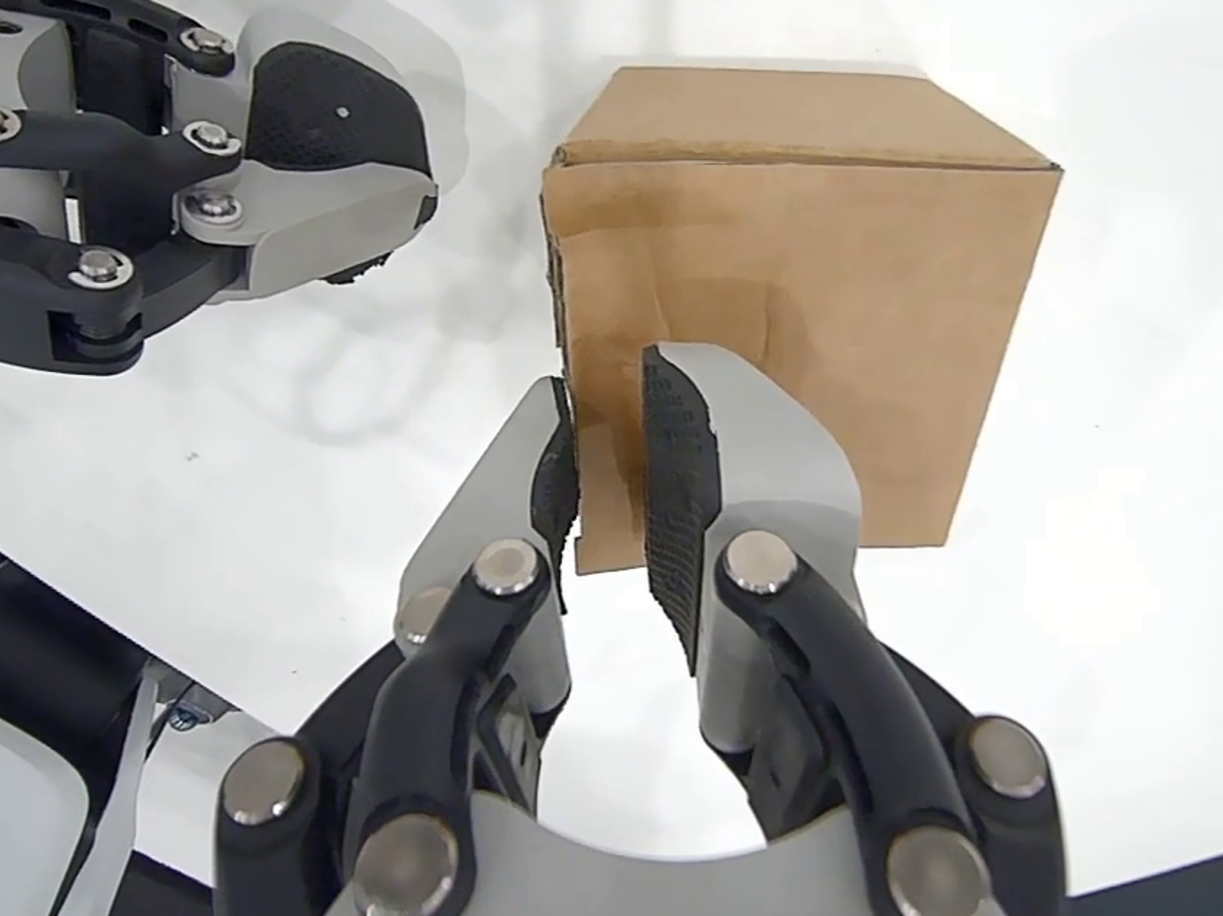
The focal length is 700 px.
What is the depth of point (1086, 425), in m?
0.227
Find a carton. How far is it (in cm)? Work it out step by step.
Pixel: (834, 295)
Endpoints: (557, 324), (1025, 287)
Size in pixels = sqrt((1025 - 557)^2 + (324 - 287)^2) = 469 px
Physical size ≈ 8.1 cm
Distance = focal length * physical size / size in pixels = 700 * 8.1 / 469 = 12.1 cm
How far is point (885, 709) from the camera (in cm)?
7.1
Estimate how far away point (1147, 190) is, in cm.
18.6
